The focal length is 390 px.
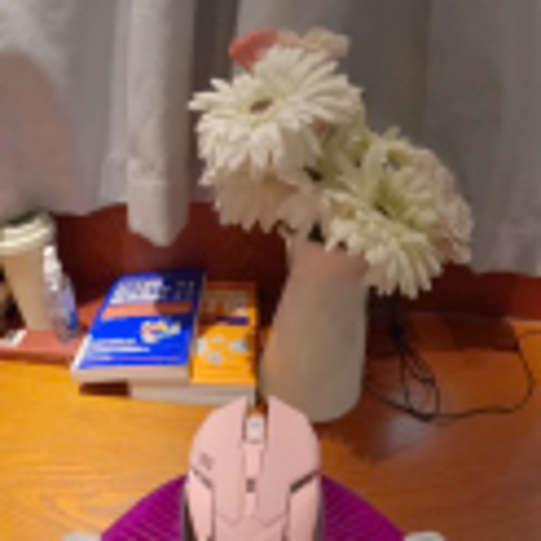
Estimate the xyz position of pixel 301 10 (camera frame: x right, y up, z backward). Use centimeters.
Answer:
(3.5, 26.6, -32.1)

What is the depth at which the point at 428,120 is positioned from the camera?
45.9 cm

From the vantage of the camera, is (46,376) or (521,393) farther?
(521,393)

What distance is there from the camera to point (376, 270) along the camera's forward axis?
0.808 ft

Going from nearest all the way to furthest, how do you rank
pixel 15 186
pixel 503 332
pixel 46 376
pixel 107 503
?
pixel 107 503
pixel 15 186
pixel 46 376
pixel 503 332

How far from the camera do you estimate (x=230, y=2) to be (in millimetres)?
343

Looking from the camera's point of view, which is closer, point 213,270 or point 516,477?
point 516,477

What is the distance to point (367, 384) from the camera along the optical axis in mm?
473

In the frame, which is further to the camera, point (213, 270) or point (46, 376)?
point (213, 270)

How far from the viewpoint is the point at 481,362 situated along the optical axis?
52.6 cm

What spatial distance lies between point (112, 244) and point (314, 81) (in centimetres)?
42.4

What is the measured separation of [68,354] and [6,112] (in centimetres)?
31.9

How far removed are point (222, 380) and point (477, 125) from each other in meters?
0.421

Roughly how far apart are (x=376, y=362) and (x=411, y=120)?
33.9 cm

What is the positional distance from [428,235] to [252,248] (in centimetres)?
34.0

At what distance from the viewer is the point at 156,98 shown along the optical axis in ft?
1.027

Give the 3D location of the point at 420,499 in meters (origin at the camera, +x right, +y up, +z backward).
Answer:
(0.161, -0.230, -0.326)

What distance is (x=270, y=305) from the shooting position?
0.588 metres

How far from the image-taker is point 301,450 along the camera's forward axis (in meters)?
0.124

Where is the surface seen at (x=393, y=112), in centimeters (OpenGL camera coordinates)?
(16.5, 21.6, -46.7)

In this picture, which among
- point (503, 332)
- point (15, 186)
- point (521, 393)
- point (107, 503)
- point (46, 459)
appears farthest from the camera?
point (503, 332)

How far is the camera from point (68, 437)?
358 millimetres

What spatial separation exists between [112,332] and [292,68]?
0.367 m
